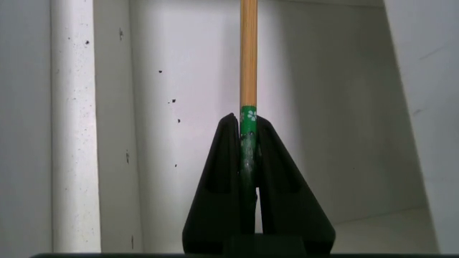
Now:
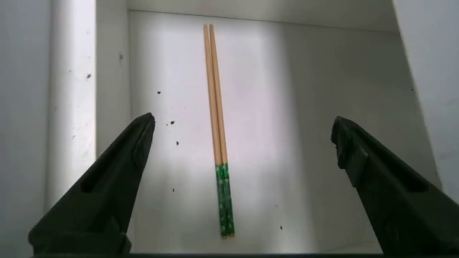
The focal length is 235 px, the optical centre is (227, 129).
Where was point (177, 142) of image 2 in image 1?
[178, 120]
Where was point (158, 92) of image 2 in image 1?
[160, 71]
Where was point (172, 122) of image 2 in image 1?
[173, 101]
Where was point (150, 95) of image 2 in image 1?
[152, 75]
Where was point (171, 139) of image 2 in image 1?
[173, 117]
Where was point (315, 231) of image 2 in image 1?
hidden
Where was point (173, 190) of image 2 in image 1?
[176, 165]
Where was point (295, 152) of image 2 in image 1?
[297, 130]
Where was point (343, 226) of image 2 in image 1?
[345, 203]
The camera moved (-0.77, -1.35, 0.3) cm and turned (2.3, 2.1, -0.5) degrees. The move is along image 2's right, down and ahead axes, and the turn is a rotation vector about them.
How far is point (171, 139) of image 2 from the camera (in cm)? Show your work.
Same point in image 1: (173, 117)
Lens distortion: small
With the camera's turn undone = (173, 117) rotated by (-2.3, -2.1, 0.5) degrees = (164, 126)
Parallax in y = 126 - 139 = -13 px
Pixels from centre = 126 - 129 = -3 px
Depth = (focal length * move down - pixels from centre * move ahead) / parallax = (235 * (-1.35) - (-3) * 0.3) / (-13) = (-317.25 - (-0.9)) / (-13) = -316.35 / (-13) = 24.3 cm
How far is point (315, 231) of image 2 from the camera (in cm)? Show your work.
Same point in image 1: hidden, so can't triangulate
Depth ≈ 25.0 cm
